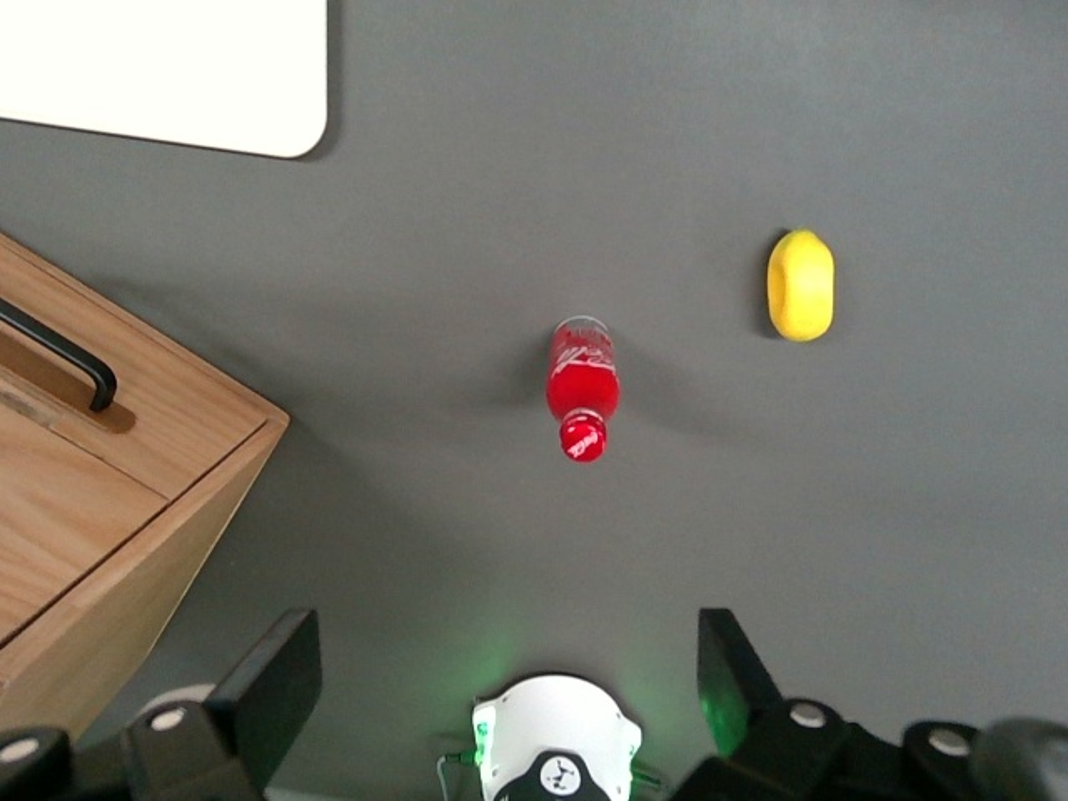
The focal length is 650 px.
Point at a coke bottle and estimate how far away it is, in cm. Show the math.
Pixel: (583, 389)
Edge pixels: (546, 389), (619, 389)
Span in pixels = 619 - 546 = 73 px
Physical span ≈ 5.0 cm
Depth = focal length * physical span / span in pixels = 650 * 5.0 / 73 = 44.5 cm
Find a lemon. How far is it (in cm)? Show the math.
Pixel: (801, 284)
Edge pixels: (801, 229), (801, 341)
Span in pixels = 341 - 229 = 112 px
Physical span ≈ 8.4 cm
Depth = focal length * physical span / span in pixels = 650 * 8.4 / 112 = 48.8 cm
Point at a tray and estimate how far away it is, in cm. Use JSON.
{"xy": [251, 84], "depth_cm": 47.8}
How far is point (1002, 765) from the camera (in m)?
0.09
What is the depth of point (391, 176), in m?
0.51
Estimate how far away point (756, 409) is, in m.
0.57
